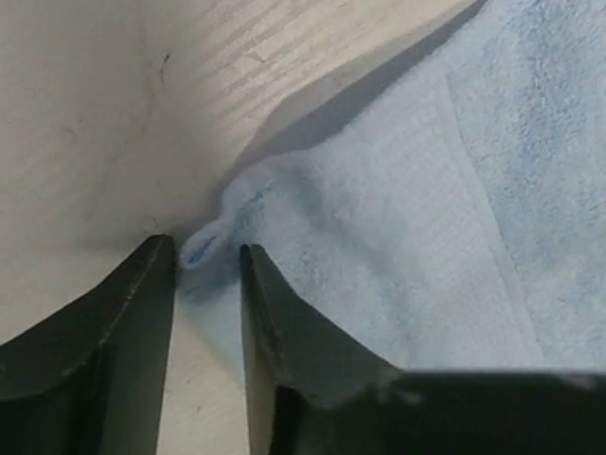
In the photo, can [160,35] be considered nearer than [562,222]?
Yes

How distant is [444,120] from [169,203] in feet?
0.223

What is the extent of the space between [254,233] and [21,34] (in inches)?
2.81

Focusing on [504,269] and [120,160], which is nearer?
[120,160]

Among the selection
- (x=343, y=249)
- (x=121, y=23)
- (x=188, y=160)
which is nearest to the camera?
(x=121, y=23)

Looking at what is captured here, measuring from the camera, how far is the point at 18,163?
5.08 inches

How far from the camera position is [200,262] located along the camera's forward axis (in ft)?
0.513

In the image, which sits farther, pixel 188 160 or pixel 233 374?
pixel 233 374

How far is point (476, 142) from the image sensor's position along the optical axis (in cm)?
15.9

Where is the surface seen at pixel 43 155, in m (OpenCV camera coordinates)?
(-0.056, -0.015, 0.130)

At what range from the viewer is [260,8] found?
0.125 meters

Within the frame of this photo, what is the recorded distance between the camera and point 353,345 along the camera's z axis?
0.089 metres

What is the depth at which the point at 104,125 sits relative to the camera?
130 millimetres

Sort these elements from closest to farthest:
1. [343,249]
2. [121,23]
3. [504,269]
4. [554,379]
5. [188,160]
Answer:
[554,379]
[121,23]
[188,160]
[343,249]
[504,269]

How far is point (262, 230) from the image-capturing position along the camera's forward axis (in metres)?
0.157

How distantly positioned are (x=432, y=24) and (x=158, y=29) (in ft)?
0.195

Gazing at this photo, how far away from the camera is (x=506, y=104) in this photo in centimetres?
15.5

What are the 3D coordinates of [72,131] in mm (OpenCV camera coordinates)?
(-49, -20, 128)

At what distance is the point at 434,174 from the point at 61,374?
0.373 ft

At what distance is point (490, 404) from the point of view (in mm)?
34

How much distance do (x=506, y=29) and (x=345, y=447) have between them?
4.95 inches

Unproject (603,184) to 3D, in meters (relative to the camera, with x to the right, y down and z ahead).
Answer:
(0.081, -0.012, 0.179)

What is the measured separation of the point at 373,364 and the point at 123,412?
0.116ft
